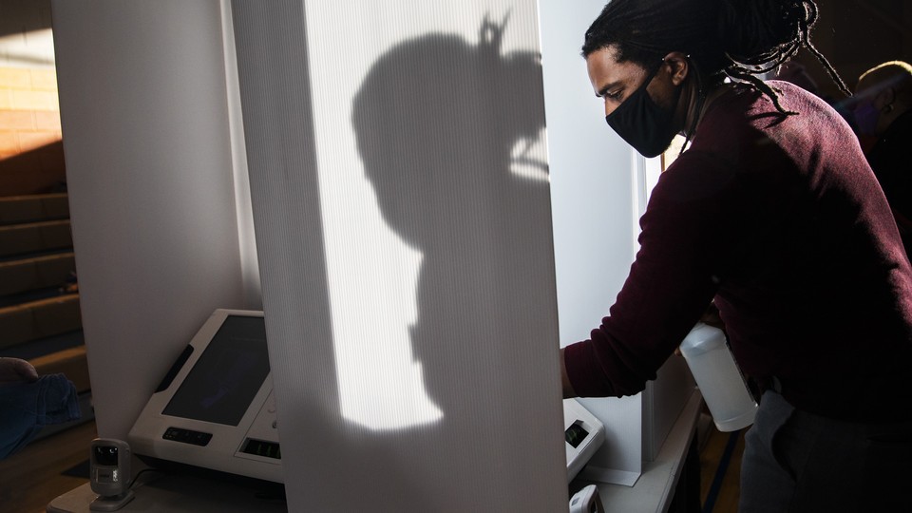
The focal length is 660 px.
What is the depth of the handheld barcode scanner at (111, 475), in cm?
139.6
